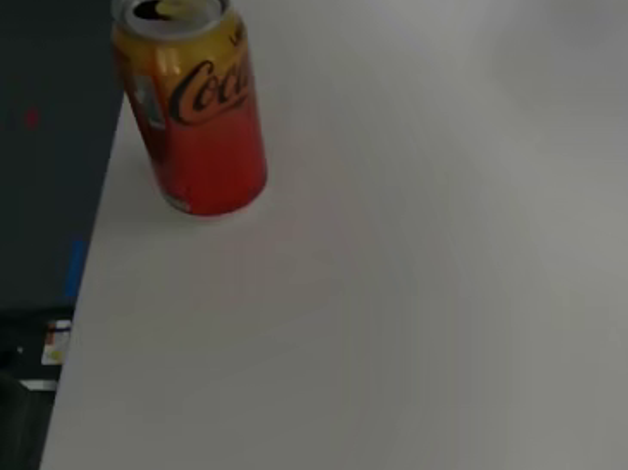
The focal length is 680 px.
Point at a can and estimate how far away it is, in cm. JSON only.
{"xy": [191, 92], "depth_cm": 31.5}
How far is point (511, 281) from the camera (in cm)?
38.9
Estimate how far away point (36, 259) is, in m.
1.298
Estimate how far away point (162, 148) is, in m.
0.346
